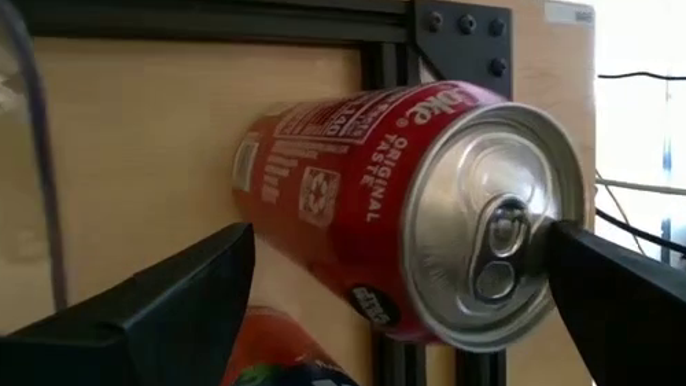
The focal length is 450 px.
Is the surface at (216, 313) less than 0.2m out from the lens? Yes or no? Yes.
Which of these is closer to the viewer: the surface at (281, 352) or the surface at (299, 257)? The closer one is the surface at (299, 257).
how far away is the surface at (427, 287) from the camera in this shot Somewhere near 0.096m.
